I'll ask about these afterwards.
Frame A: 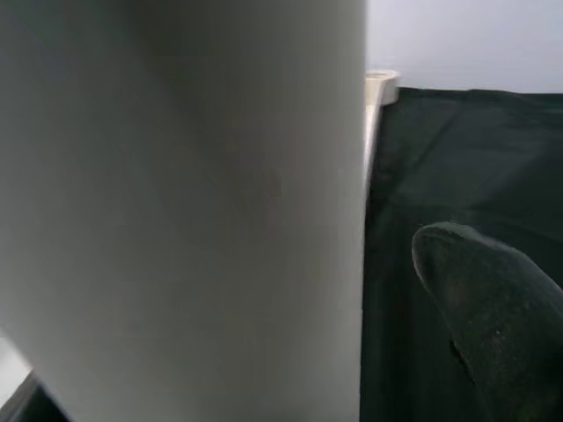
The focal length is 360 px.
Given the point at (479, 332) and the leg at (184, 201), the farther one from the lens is the point at (479, 332).
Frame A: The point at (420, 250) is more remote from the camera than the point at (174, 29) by 5.3 cm.
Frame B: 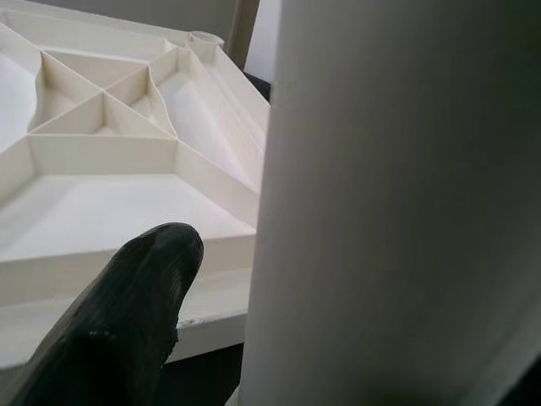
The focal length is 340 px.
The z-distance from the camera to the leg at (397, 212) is 4.7 cm.
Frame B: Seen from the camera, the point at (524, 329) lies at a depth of 5.4 cm.
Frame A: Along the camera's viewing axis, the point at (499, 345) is 6.6 cm out.
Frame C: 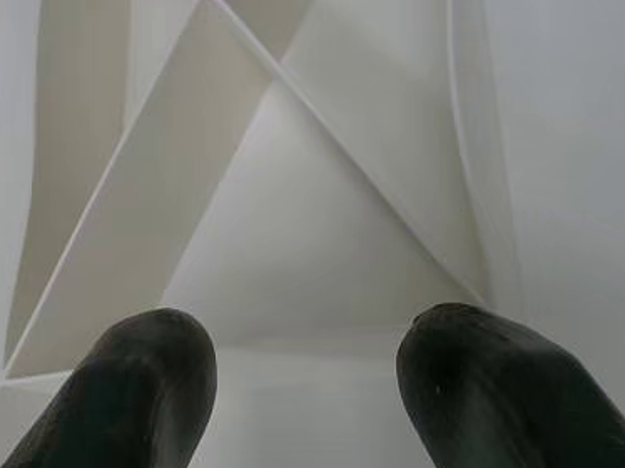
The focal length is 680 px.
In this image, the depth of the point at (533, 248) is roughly 12.7 cm.
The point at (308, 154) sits 16.1 cm from the camera.
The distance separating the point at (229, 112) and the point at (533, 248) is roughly 8.0 cm.
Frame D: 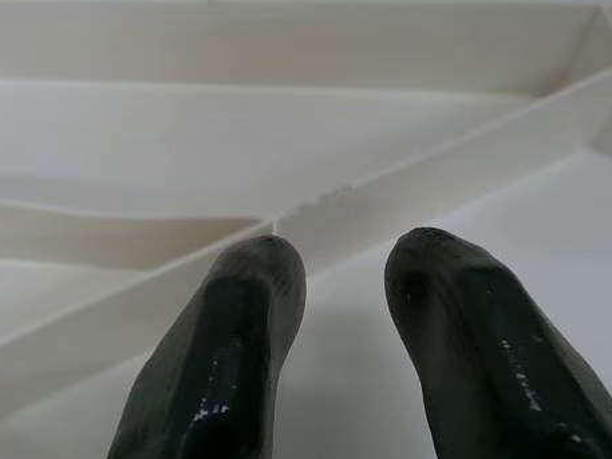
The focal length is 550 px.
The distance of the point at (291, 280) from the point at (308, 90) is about 11.7 cm.
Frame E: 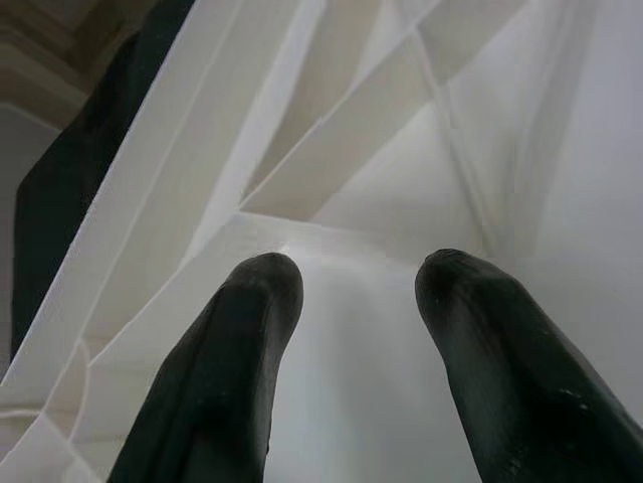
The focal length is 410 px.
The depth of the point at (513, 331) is 6.5 cm.
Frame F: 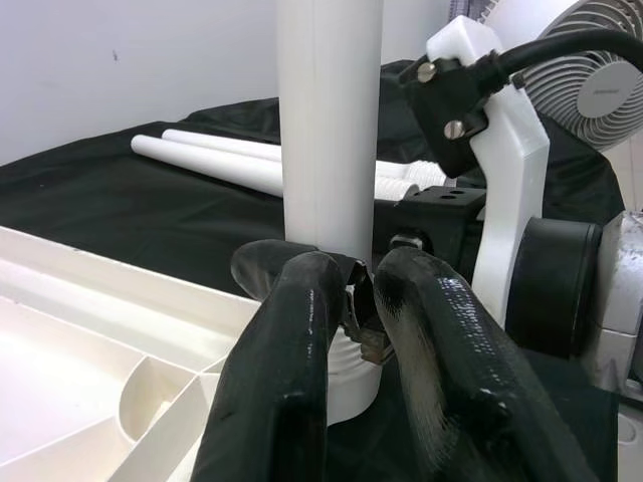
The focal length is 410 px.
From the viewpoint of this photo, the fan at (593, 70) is 38.7 cm away.
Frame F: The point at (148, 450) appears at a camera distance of 13.9 cm.
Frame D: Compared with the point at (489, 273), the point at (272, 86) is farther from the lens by 11.6 cm.
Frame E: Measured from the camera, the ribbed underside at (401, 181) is 15.8 cm away.
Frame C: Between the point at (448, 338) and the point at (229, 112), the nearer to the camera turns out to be the point at (448, 338).
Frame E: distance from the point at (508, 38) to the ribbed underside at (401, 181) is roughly 6.7 cm
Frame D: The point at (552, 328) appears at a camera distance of 6.7 cm.
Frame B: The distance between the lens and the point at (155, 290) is 6.8 cm.
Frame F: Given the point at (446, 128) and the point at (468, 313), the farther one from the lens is the point at (446, 128).
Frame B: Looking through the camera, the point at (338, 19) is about 3.8 cm away.
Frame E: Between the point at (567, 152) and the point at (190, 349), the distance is 13.0 cm.
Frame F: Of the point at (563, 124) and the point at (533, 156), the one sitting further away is the point at (563, 124).
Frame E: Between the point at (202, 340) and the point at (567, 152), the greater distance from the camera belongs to the point at (567, 152).
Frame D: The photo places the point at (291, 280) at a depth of 8.6 cm.
